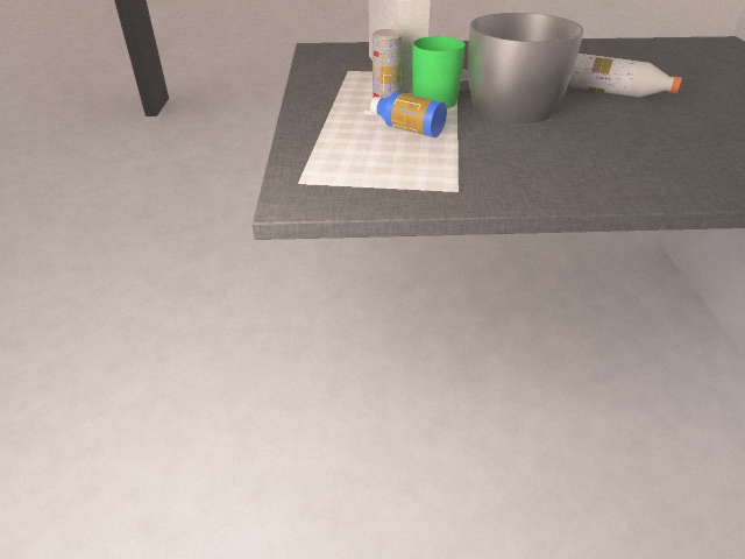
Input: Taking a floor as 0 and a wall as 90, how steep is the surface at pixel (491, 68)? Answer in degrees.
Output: 86 degrees
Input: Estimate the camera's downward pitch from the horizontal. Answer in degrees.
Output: 38 degrees
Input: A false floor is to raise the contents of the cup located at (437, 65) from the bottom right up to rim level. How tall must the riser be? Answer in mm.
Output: 100 millimetres
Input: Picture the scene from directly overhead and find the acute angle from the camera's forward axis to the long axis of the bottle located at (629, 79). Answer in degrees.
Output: 63 degrees
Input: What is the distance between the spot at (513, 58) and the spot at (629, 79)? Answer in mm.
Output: 298 millimetres
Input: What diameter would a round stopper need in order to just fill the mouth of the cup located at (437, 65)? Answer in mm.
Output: 92 millimetres
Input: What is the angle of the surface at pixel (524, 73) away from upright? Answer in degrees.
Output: 4 degrees
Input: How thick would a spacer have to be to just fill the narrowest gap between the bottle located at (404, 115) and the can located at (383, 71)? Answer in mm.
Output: 34 millimetres
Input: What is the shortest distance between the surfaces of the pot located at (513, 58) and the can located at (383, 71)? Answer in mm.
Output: 119 millimetres
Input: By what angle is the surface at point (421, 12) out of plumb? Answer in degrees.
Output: 0 degrees
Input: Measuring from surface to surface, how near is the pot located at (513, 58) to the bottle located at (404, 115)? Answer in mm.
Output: 89 millimetres
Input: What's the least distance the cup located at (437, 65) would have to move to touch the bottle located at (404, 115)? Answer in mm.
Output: 69 millimetres
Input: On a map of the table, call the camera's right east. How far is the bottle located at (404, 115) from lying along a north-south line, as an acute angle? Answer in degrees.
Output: 57 degrees
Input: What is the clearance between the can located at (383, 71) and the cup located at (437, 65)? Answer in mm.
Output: 24 millimetres
